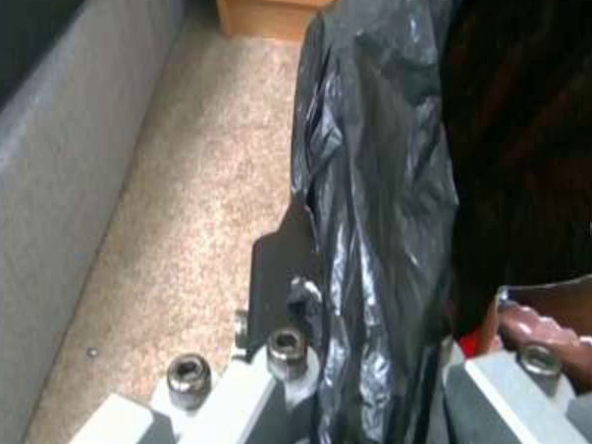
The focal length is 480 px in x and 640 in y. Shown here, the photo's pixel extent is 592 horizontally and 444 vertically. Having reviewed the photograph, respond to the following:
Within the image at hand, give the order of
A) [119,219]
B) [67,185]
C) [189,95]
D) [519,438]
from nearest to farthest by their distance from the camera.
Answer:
[519,438] < [67,185] < [119,219] < [189,95]

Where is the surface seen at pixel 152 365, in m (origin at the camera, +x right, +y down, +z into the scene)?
(-0.140, 0.106, 0.455)

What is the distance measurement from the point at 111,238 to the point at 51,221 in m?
0.11

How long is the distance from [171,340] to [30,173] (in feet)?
0.58

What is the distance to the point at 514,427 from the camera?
0.08 metres

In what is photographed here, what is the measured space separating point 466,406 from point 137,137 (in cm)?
59.8

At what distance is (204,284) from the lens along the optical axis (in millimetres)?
500

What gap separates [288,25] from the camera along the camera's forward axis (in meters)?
0.70

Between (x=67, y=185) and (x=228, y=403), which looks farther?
(x=67, y=185)

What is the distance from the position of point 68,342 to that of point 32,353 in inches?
2.01

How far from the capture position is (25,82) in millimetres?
404

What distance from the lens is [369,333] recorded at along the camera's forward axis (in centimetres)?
9.6

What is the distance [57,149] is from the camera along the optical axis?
0.44 m

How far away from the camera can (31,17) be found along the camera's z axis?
0.39 metres

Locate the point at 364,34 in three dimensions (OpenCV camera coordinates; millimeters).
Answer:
(16, -34, 116)

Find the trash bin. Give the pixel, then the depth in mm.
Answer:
(381, 171), 108 mm

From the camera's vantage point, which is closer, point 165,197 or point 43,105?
point 43,105

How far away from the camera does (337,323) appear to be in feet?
0.32
